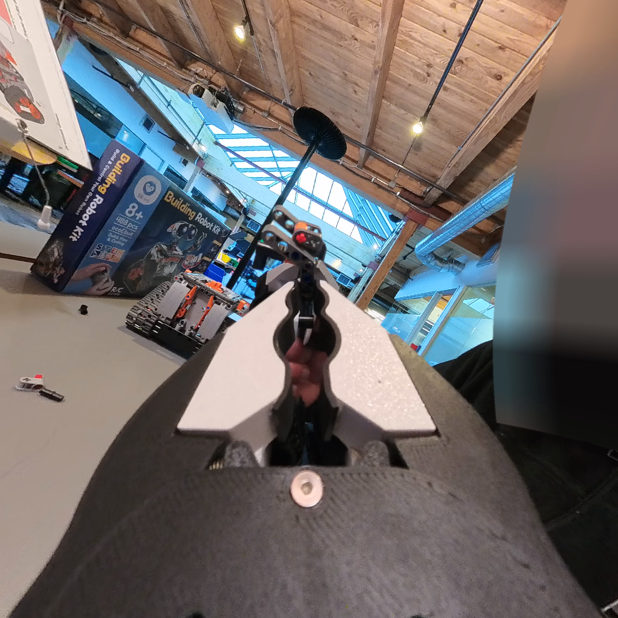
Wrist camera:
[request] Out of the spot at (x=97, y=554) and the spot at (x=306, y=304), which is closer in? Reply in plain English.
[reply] Comparing how far the spot at (x=97, y=554) and the spot at (x=306, y=304) are from the camera, the nearer is the spot at (x=97, y=554).
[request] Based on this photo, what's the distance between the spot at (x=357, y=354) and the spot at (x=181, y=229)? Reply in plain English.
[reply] The distance separating the spot at (x=357, y=354) and the spot at (x=181, y=229) is roughly 20.5 inches.
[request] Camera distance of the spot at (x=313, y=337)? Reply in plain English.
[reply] The distance from the camera to the spot at (x=313, y=337) is 9.3 inches.
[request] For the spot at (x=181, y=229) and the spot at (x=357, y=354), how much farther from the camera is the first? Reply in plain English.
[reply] The camera's distance to the spot at (x=181, y=229) is greater than its distance to the spot at (x=357, y=354) by 16.4 inches.
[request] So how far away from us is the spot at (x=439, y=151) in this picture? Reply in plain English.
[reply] The image puts the spot at (x=439, y=151) at a depth of 135.2 inches.
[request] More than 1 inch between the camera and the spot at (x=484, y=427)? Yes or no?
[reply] Yes.
